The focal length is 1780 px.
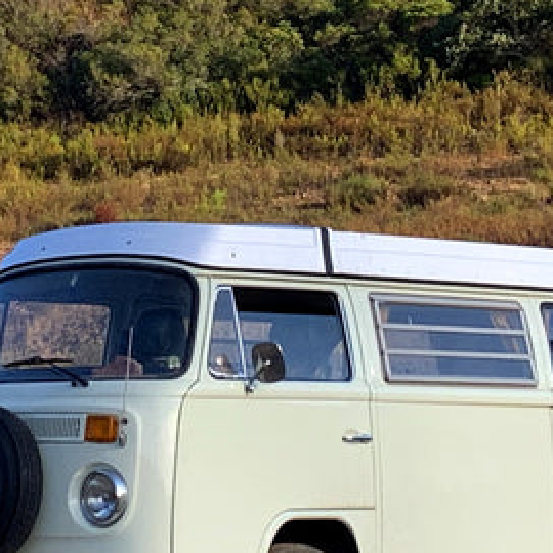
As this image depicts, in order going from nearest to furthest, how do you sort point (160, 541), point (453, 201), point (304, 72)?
point (160, 541)
point (453, 201)
point (304, 72)

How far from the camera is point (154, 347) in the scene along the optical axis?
900 centimetres

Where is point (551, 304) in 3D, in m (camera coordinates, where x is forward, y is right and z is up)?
(10.77, 1.66, -0.17)

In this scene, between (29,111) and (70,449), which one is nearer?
(70,449)

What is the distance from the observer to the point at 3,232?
3394cm

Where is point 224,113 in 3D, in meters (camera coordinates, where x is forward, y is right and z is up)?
(42.96, -1.26, 3.94)

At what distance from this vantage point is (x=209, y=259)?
917cm

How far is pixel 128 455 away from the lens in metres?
8.61

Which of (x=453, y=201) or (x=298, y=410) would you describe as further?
(x=453, y=201)

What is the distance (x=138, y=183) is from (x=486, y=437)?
26883mm

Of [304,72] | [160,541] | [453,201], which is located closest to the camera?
[160,541]

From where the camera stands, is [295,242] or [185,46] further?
[185,46]

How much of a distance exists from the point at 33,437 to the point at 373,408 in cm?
187

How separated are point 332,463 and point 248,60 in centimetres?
3669

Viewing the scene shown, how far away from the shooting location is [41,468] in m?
8.79

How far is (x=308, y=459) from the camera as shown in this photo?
30.2ft

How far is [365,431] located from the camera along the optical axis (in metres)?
9.48

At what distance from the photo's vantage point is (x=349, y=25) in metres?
47.0

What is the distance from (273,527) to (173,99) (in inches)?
1402

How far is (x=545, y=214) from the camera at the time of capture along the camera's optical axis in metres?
30.7

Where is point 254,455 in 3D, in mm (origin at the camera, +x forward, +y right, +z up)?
(8949, -108, -896)

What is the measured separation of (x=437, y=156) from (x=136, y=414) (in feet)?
92.3

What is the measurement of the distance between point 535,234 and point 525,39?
14.1 meters
